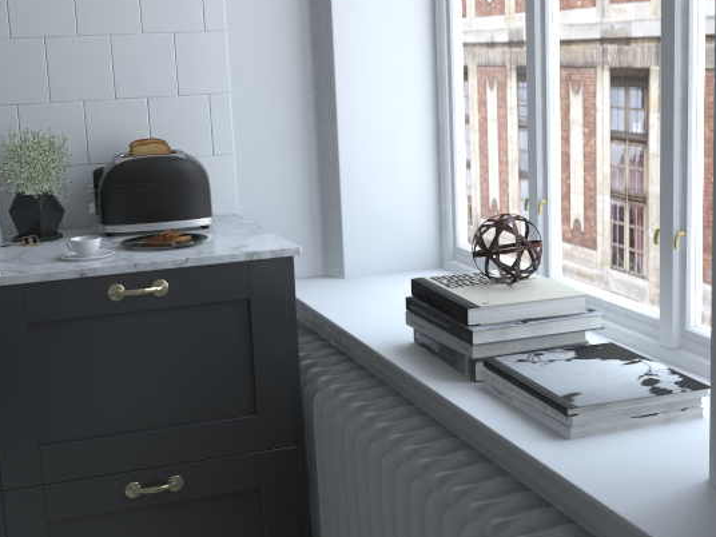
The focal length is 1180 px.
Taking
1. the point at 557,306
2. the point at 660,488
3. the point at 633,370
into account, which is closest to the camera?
the point at 660,488

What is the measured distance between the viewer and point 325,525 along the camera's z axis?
9.25 feet

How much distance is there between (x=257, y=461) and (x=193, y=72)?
3.56 ft

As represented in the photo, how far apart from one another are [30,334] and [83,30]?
3.02 feet

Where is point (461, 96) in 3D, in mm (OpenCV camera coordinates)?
(286, -474, 3275)

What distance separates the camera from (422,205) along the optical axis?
338cm

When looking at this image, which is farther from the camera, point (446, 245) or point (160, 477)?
point (446, 245)

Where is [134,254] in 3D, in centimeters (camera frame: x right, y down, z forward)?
(-51, -3, 271)

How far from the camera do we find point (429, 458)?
7.19ft

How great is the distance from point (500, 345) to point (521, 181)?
79 cm

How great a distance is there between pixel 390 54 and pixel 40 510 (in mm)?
1524

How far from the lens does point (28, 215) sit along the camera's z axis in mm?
2940

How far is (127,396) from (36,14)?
1.06 m

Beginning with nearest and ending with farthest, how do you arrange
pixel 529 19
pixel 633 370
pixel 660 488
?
pixel 660 488 → pixel 633 370 → pixel 529 19

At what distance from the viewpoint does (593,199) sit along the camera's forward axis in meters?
2.64

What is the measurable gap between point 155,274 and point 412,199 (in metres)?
0.98

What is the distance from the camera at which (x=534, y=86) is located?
278cm

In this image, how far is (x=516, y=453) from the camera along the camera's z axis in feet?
6.45

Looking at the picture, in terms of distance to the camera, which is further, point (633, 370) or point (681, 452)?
point (633, 370)

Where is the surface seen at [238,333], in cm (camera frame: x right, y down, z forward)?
(-27, 15, 272)

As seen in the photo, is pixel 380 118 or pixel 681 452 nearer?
pixel 681 452

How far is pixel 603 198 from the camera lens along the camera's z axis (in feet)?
8.54

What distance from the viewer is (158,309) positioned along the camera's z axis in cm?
265
